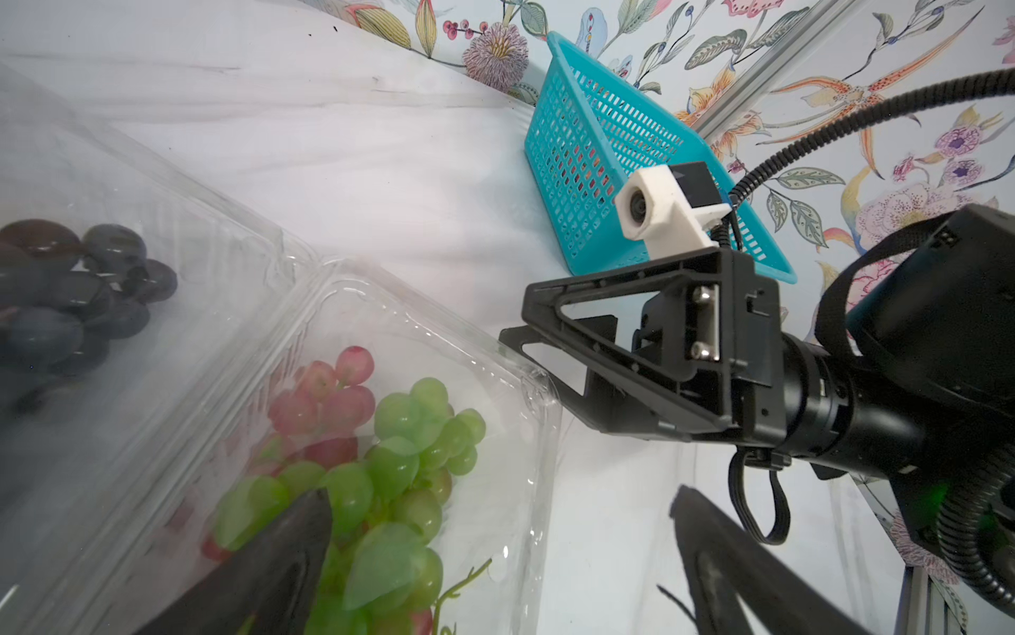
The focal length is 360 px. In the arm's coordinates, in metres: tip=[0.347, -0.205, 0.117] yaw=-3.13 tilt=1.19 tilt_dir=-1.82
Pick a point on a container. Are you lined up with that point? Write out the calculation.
Container: pixel (121, 464)
Where the gripper would land if lowered vertically: (426, 534)
Error right in the image ≈ -0.104 m
Error up in the image ≈ 0.020 m
Image right, in the arm's axes = (cos(yaw), sin(yaw)) = (cos(-3.13), sin(-3.13)) = (-1.000, -0.012)
Image up, in the arm's axes = (-sin(yaw), cos(yaw)) = (0.012, -1.000)
Move = error right · image right + error up · image up = -0.104 · (-1.000, -0.012) + 0.020 · (0.012, -1.000) = (0.104, -0.019) m
Goal = tip + move = (0.347, -0.205) + (0.104, -0.019) = (0.451, -0.224) m
Distance to move = √(0.104² + (-0.019)²) = 0.106 m
Lined up (within 0.02 m)? 0.106 ≥ 0.02, so no
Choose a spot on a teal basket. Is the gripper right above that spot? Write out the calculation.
Teal basket: pixel (600, 130)
Where the gripper would land if lowered vertically: (426, 534)
Error right in the image ≈ 0.094 m
Error up in the image ≈ 0.276 m
Image right, in the arm's axes = (cos(yaw), sin(yaw)) = (cos(-3.13), sin(-3.13)) = (-1.000, -0.012)
Image up, in the arm's axes = (-sin(yaw), cos(yaw)) = (0.012, -1.000)
Move = error right · image right + error up · image up = 0.094 · (-1.000, -0.012) + 0.276 · (0.012, -1.000) = (-0.091, -0.277) m
Goal = tip + move = (0.347, -0.205) + (-0.091, -0.277) = (0.256, -0.482) m
Distance to move = √((-0.091)² + (-0.277)²) = 0.292 m
Lined up (within 0.02 m)? 0.292 ≥ 0.02, so no
